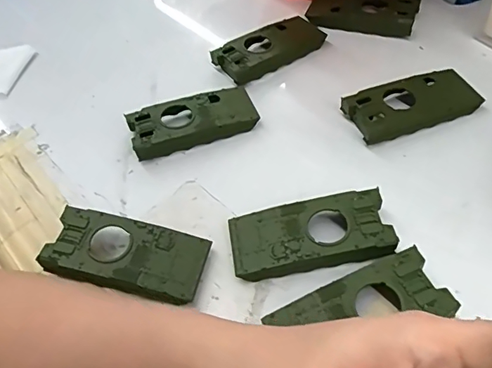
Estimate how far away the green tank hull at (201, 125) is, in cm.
40.0
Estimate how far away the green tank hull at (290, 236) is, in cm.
31.6
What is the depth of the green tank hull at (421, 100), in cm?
38.5
